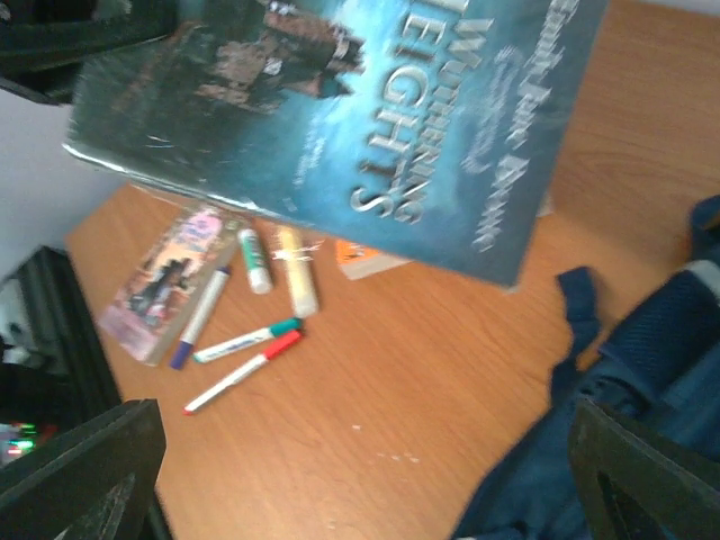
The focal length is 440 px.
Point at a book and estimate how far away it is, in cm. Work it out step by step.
Position in the image: (394, 126)
Endpoints: (174, 36), (560, 144)
Apparent size = sqrt((560 - 174)^2 + (144 - 36)^2) = 401 px
Real size: about 17.9 cm
Depth = focal length * real size / apparent size = 440 * 17.9 / 401 = 19.6 cm
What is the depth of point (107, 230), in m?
0.646
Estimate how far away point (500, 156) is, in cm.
19.5
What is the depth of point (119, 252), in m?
0.607
